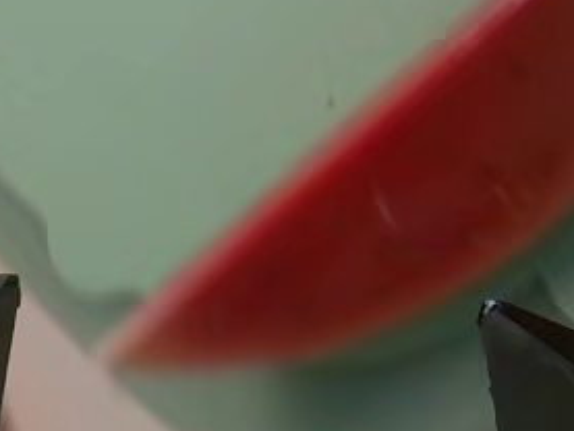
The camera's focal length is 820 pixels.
### The watermelon near (450, 189) vs the spot at pixel (260, 413): is the first one farther from the camera? Yes or no?
No.

### The spot at pixel (382, 158) vs the spot at pixel (117, 247): is the first one farther from the camera? Yes or no?
No.

### The spot at pixel (264, 403) vs the spot at pixel (42, 170): is the first one farther from the camera? Yes or no?
No.

